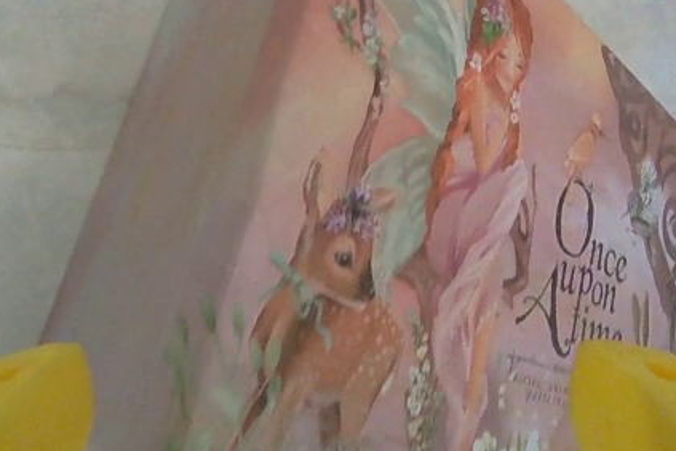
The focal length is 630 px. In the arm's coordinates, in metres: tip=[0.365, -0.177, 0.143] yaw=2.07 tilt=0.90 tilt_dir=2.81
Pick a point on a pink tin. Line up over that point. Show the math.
Pink tin: at (389, 184)
Spot straight below the gripper: (175, 331)
Gap right in the picture ≈ 0.052 m
Gap up in the picture ≈ 0.030 m
Picture right, in the arm's axes = (cos(yaw), sin(yaw)) = (cos(2.07), sin(2.07)) = (-0.479, 0.878)
Picture up, in the arm's axes = (-sin(yaw), cos(yaw)) = (-0.878, -0.479)
Move = gap right × picture right + gap up × picture up = 0.052 × (-0.479, 0.878) + 0.030 × (-0.878, -0.479) = (-0.051, 0.031) m
New position = tip + move = (0.365, -0.177) + (-0.051, 0.031) = (0.314, -0.146) m
Length of the move = √((-0.051)² + 0.031²) = 0.060 m
Lined up to begin with (within 0.02 m)? 0.060 ≥ 0.02, so no
